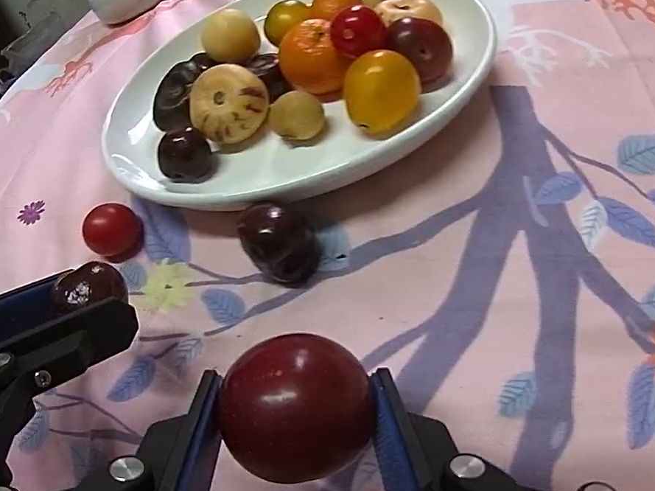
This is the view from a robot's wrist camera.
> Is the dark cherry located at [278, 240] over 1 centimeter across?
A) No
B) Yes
B
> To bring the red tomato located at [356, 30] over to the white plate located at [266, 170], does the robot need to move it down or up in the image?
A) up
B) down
B
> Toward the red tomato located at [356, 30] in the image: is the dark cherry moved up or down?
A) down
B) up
B
